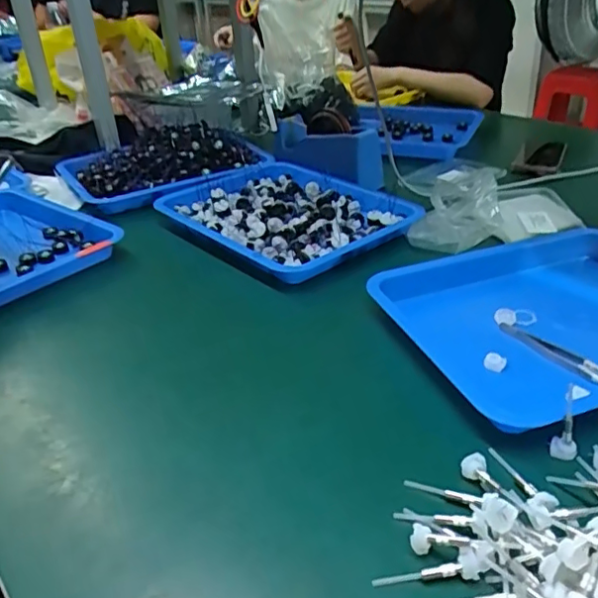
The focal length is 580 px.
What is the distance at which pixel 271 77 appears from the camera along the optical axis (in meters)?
1.262

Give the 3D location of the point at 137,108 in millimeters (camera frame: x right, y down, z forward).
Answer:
(-299, -352, 1076)

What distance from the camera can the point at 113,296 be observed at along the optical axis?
0.689 m

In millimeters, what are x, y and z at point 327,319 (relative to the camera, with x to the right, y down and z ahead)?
(30, 22, 630)

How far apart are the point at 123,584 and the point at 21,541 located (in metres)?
0.089

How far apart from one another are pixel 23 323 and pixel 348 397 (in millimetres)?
376

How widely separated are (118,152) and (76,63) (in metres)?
0.213

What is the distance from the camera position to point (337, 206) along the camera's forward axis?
2.668 feet

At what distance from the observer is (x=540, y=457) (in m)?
0.454

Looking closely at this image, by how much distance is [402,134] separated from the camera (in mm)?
1165

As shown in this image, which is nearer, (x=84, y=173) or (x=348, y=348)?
(x=348, y=348)

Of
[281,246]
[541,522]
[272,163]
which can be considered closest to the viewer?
[541,522]

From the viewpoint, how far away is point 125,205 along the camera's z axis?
88.6cm

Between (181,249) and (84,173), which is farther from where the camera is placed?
(84,173)

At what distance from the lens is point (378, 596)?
1.179 ft

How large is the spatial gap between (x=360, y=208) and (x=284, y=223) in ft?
0.448

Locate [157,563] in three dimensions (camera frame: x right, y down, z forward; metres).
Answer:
(-0.095, 0.178, 0.392)

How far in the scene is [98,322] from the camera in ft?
2.107

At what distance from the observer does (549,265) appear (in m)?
0.688

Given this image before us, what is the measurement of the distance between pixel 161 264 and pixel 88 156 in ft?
1.301

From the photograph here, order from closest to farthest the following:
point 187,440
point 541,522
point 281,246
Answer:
point 541,522
point 187,440
point 281,246

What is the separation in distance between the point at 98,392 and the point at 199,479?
150 millimetres

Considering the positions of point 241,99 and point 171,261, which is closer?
point 171,261
